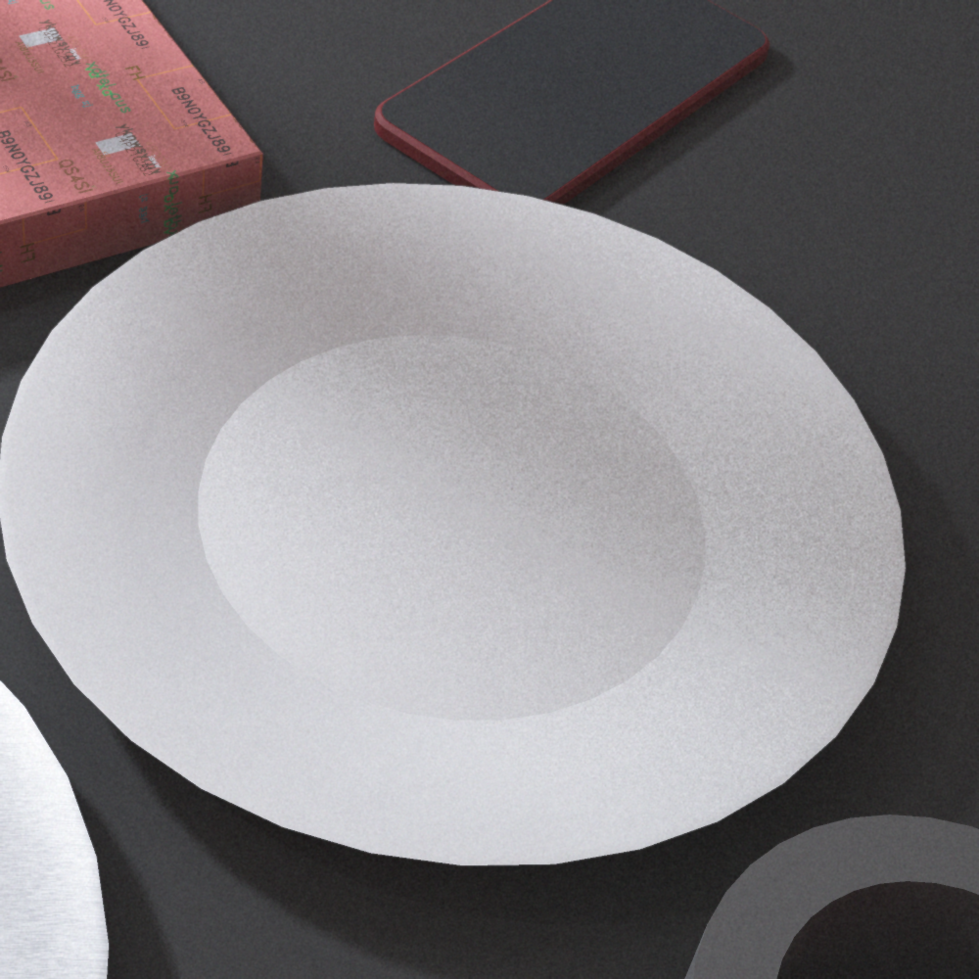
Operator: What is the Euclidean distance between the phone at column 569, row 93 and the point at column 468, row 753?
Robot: About 11.2 in.
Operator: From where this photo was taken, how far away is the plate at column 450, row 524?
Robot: About 22.3 in.
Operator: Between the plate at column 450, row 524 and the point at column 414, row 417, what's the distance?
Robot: About 1.7 in.
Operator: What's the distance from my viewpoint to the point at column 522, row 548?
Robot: About 22.2 in.
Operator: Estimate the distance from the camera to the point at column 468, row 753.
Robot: About 20.1 in.
